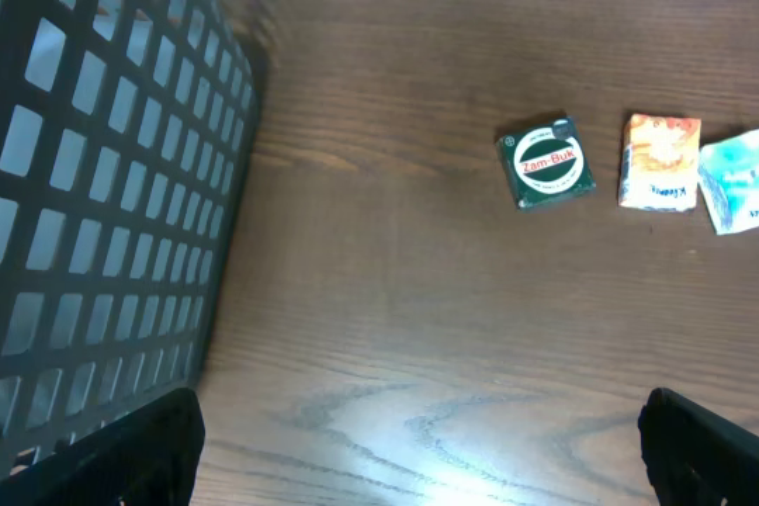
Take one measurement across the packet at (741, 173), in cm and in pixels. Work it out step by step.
Physical size ≈ 7.1 cm
Edges: (731, 140), (758, 225)
Apparent size = √((758 − 731)² + (225 − 140)²) = 89 px
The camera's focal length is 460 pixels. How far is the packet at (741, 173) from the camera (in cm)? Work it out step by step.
Depth = focal length × physical size / apparent size = 460 × 7.1 / 89 = 36.7 cm
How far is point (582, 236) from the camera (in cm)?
38.7
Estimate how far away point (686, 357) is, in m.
0.370
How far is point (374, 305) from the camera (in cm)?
39.2
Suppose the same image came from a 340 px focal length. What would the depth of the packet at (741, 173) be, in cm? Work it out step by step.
Depth = focal length × physical size / apparent size = 340 × 7.1 / 89 = 27.1 cm
